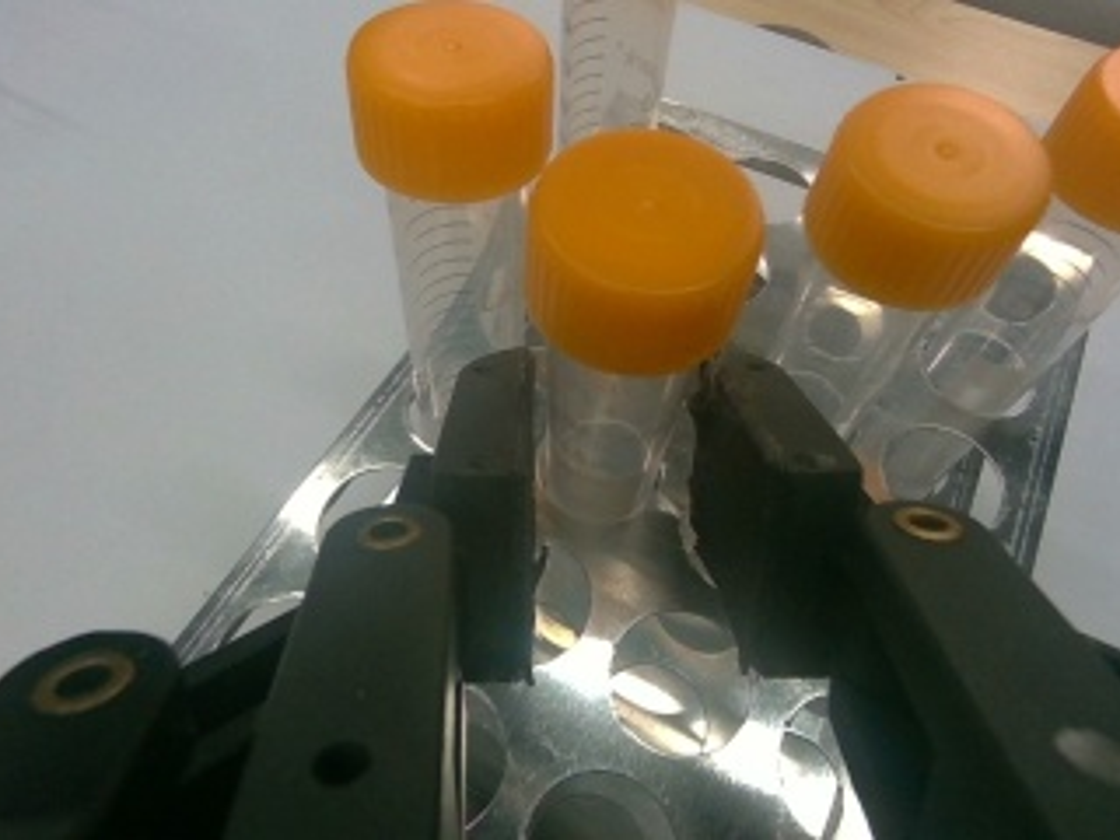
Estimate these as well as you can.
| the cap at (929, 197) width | 0.8 in |
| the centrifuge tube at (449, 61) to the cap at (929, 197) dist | 1.8 in |
